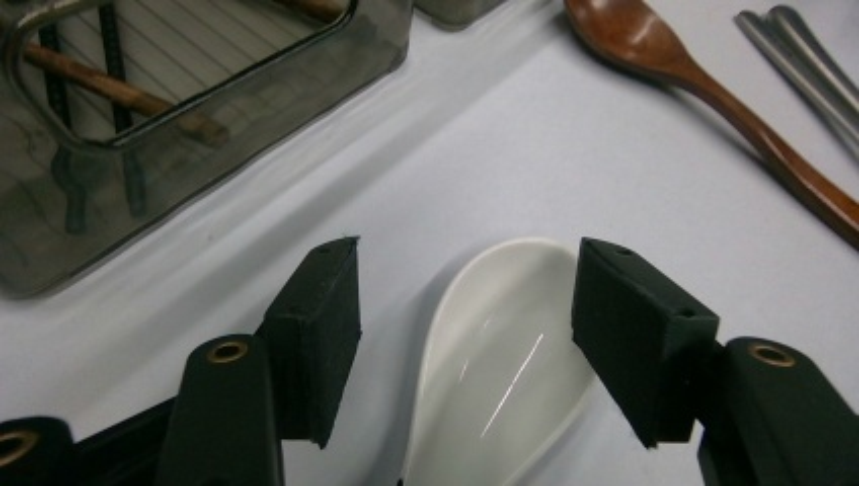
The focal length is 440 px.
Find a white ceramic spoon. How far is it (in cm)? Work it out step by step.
Position in the image: (501, 355)
Edge pixels: (424, 353), (592, 382)
Size in the image = √((592 − 424)² + (382 − 353)²) = 170 px
Physical size ≈ 4.0 cm
Distance from the camera = focal length × physical size / size in the image = 440 × 4.0 / 170 = 10.4 cm
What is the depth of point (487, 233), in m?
0.141
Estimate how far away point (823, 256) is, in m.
0.153
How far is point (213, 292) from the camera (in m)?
0.121
